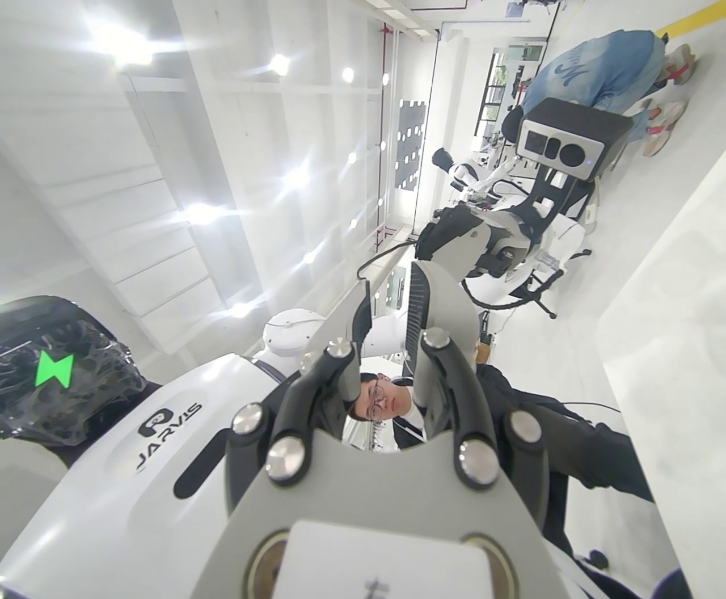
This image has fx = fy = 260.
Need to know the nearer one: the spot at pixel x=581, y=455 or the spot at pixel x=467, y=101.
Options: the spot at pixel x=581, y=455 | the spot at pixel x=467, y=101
the spot at pixel x=581, y=455
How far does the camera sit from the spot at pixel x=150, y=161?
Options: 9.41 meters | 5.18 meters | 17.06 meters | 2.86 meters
2.86 meters
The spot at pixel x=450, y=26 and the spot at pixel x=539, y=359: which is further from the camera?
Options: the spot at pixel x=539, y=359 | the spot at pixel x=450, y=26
the spot at pixel x=450, y=26
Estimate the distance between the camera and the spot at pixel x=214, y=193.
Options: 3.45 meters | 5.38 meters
3.45 meters
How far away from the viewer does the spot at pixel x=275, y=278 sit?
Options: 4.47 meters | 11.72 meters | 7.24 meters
4.47 meters
